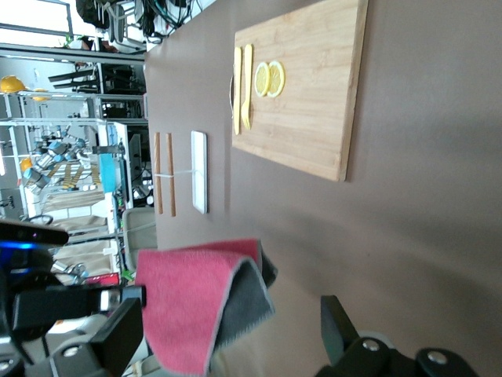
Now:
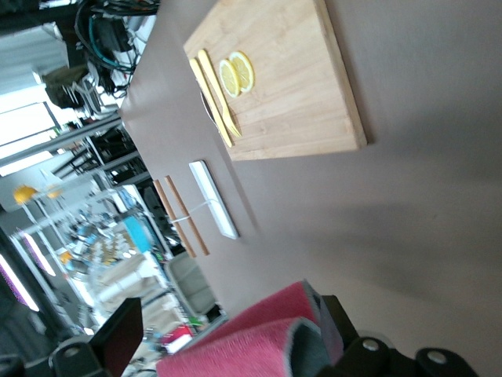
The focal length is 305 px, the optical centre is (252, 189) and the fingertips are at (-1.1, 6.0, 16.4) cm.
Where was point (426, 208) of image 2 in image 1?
[365, 245]
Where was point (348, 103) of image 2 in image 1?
[344, 143]
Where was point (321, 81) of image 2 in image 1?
[332, 118]
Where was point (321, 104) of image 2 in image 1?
[324, 135]
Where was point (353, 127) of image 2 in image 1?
[340, 163]
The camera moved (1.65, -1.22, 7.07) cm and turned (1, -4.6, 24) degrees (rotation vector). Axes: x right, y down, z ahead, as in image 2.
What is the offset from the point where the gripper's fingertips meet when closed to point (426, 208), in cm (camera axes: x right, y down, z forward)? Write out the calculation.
Match in image 1: (365, 245)
Lens distortion: small, but the shift is too small to rely on once the turn is undone
Depth ~ 32.5 cm
Right of the camera ~ 18.7 cm
Down from the camera ~ 2.0 cm
From the fingertips = (right, down, depth) - fingertips = (18.7, 2.0, 32.5) - (-1.1, 6.0, 16.4) = (19.8, -4.0, 16.1) cm
Between the fingers? no
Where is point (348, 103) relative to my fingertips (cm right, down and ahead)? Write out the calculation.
Match in image 1: (344, 143)
Lens distortion: small
Corrected for the turn = (344, 143) rotated by (-1, 4.6, -24) degrees = (344, 108)
Shift in y = 108 - 103 = 5 px, too small to triangulate
Depth ~ 33.2 cm
Right of the camera = (x - centre x) * depth / focal length = (348 - 252) * 33.2 / 305 = 10.4 cm
Down from the camera = (y - centre y) * depth / focal length = (103 - 189) * 33.2 / 305 = -9.4 cm
From the fingertips = (right, down, depth) - fingertips = (10.4, -9.4, 33.2) - (-1.1, 6.0, 16.4) = (11.5, -15.4, 16.8) cm
Between the fingers? no
